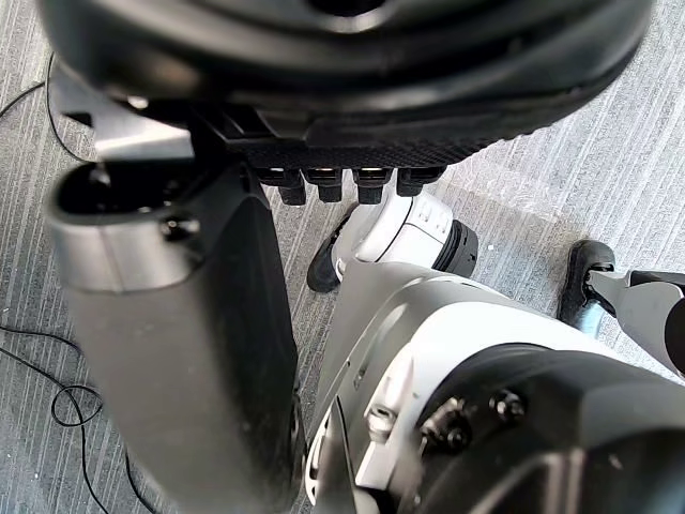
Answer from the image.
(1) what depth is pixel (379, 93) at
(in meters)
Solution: 0.042 meters
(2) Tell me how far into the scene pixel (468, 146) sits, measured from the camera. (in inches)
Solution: 2.6 inches
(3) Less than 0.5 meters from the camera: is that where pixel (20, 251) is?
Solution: no
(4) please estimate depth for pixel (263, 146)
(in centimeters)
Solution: 6.5 centimeters
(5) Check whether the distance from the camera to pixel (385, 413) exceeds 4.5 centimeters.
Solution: yes
